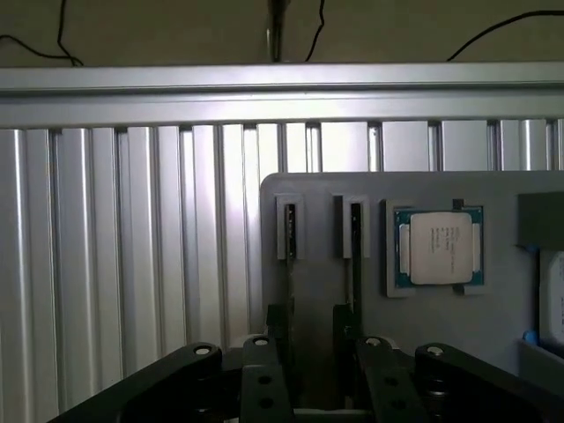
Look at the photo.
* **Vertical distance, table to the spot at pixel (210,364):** 122mm
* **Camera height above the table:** 221mm
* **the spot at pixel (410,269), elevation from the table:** 23mm
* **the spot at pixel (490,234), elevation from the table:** 20mm
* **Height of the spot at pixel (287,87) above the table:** 0mm
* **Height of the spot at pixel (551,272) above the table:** 27mm
